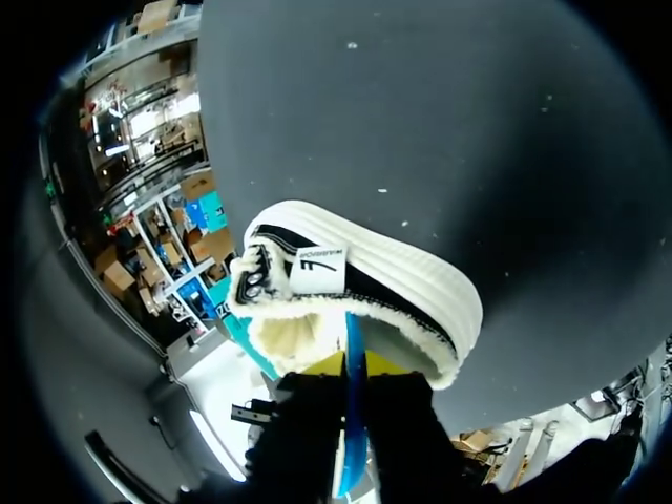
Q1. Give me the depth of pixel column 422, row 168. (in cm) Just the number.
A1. 10.2

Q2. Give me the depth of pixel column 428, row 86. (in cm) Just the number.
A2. 7.1

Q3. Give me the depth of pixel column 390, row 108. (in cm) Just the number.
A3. 9.2

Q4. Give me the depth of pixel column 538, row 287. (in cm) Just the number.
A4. 8.4

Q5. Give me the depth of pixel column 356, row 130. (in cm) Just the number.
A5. 11.5

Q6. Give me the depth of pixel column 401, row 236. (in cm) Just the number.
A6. 13.8

